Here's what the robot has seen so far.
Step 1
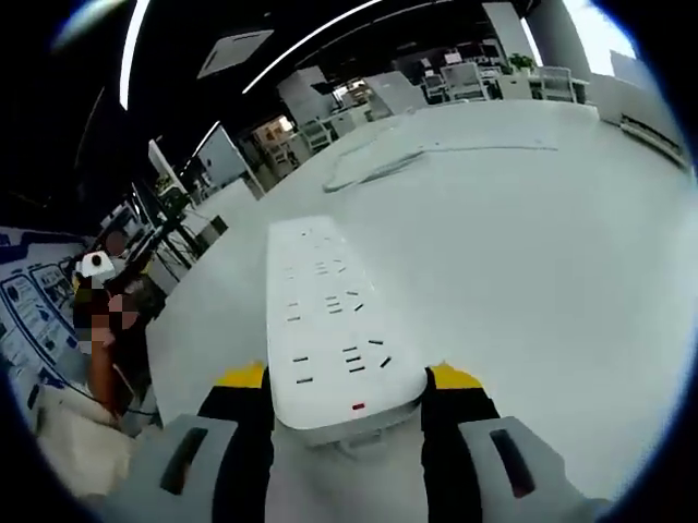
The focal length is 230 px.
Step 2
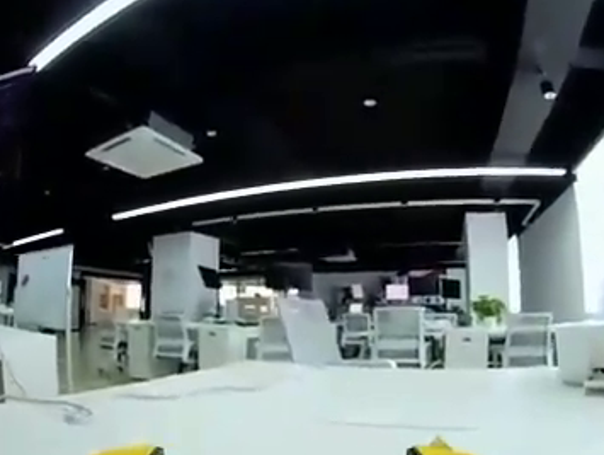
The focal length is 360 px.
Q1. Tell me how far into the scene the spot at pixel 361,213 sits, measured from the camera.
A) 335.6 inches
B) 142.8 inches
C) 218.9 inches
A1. C

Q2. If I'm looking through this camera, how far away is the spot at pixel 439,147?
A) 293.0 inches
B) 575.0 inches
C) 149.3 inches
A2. C

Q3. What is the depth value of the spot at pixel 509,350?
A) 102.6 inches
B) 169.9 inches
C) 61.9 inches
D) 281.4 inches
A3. A

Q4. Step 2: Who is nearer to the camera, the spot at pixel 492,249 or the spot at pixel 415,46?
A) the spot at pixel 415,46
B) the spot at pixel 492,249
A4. A

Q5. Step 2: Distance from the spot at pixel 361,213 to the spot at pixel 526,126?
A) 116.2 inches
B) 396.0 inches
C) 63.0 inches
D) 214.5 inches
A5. A

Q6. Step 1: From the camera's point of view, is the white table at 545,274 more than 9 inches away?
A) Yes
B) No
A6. B

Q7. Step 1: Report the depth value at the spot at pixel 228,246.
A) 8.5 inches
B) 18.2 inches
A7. B

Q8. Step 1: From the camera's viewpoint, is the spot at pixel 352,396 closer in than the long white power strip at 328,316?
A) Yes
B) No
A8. A

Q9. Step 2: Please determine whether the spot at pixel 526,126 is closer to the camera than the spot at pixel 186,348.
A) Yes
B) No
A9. A

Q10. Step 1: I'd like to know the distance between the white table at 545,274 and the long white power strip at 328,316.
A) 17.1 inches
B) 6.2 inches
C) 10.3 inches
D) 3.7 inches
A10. B

